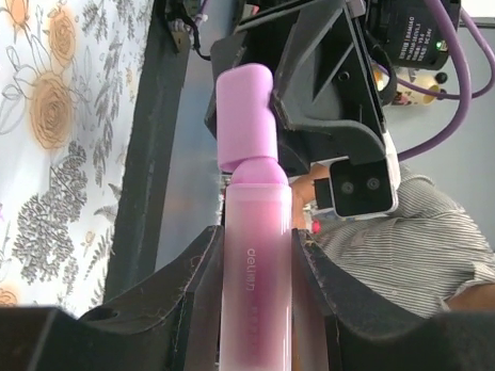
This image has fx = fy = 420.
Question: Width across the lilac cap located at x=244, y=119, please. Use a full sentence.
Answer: The real width of the lilac cap located at x=244, y=119 is roughly 2.2 cm.

